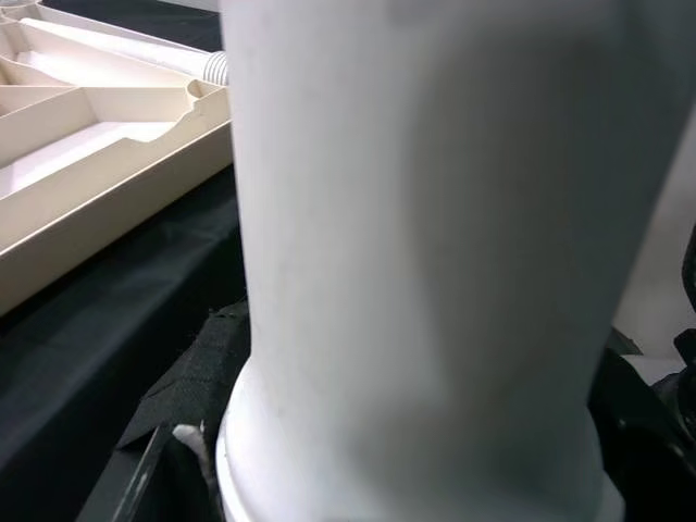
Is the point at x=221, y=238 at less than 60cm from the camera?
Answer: Yes
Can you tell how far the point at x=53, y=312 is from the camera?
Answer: Roughly 26.7cm.
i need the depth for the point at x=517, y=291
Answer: I'd say 5.5cm.
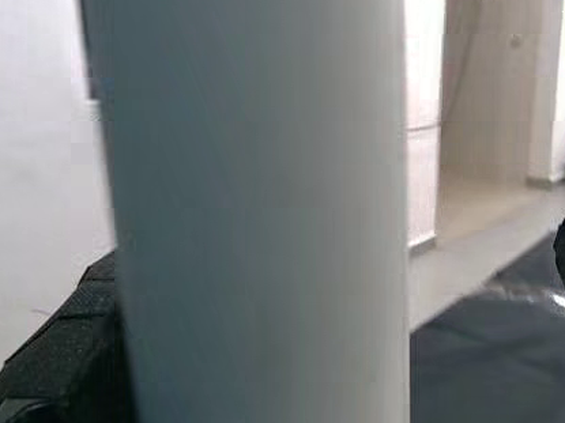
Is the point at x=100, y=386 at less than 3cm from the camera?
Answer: No
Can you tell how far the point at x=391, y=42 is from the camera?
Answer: Roughly 5.5cm.
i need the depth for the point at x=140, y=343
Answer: I'd say 6.5cm.
